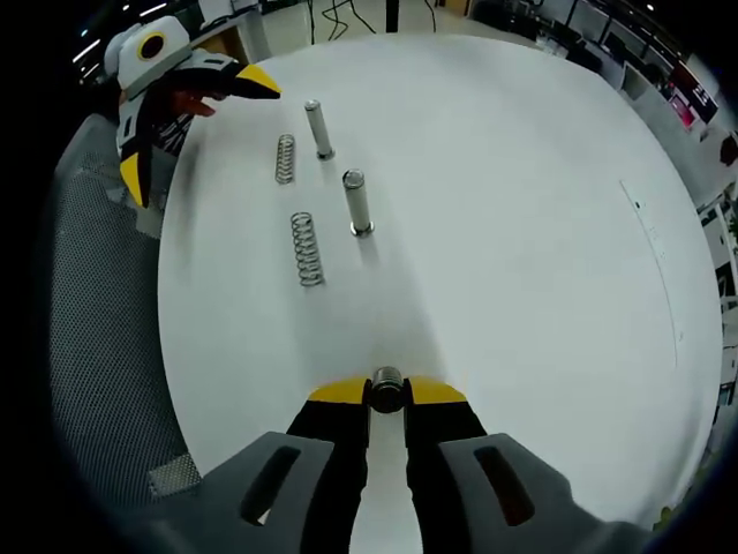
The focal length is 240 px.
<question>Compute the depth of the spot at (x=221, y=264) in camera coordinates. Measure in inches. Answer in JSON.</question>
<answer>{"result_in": 6.7}</answer>
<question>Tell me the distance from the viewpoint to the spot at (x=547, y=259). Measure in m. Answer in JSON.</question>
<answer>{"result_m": 0.164}</answer>
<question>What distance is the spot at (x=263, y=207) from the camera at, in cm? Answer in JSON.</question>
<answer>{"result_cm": 18.4}</answer>
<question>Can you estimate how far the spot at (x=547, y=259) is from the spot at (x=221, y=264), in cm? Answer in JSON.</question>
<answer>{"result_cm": 26.3}</answer>
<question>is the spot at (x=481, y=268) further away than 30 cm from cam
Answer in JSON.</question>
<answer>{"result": false}</answer>
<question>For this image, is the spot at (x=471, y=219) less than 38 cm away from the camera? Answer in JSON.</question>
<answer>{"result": true}</answer>
